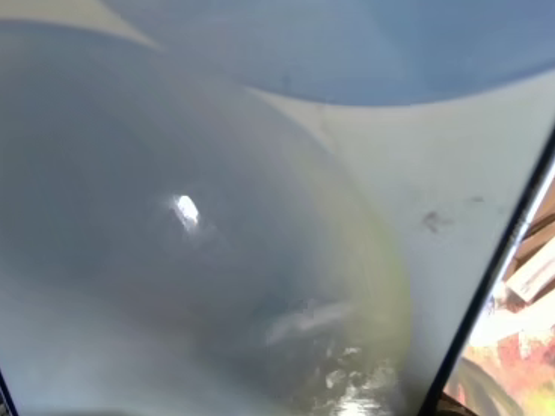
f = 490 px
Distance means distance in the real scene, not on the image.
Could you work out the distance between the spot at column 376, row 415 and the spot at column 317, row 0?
Around 0.066 metres.
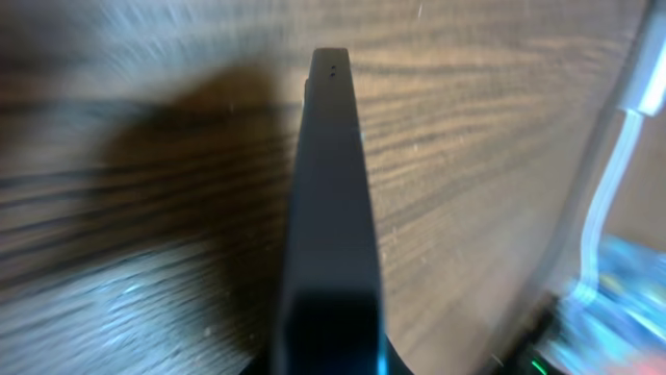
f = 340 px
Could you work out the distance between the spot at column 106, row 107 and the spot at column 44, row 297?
Around 0.048 metres.
